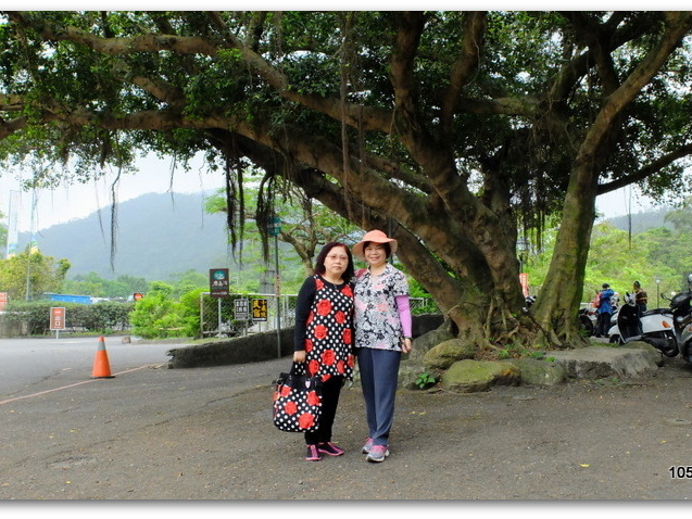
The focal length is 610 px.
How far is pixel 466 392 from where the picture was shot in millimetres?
6376

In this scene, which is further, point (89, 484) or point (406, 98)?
point (406, 98)

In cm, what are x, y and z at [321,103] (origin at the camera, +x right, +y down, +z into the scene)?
(-30, -183, 712)

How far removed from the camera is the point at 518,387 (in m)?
6.67

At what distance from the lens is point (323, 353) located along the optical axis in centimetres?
408

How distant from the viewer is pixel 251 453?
4373mm

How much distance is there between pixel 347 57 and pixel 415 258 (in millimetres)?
3730

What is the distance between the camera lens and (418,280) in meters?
9.18

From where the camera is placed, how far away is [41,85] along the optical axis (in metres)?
7.24

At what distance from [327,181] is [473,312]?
278 centimetres

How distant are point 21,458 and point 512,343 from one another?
5892 mm

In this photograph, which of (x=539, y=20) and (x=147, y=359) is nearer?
(x=539, y=20)

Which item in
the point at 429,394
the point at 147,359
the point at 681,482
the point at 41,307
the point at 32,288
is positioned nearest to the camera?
the point at 681,482

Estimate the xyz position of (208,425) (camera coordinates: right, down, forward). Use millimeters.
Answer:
(-1240, 1488, 5413)

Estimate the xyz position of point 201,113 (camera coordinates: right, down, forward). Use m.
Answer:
(-1.83, -1.85, 7.63)

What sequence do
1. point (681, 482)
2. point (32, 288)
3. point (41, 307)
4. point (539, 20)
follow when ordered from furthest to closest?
point (32, 288)
point (41, 307)
point (539, 20)
point (681, 482)

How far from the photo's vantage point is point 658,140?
35.3 ft

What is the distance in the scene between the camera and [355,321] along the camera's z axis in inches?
166

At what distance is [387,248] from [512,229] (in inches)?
258

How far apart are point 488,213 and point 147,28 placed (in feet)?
16.6

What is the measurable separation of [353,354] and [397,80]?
3626mm

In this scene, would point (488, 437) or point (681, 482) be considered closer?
point (681, 482)

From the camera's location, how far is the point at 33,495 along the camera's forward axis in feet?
11.9
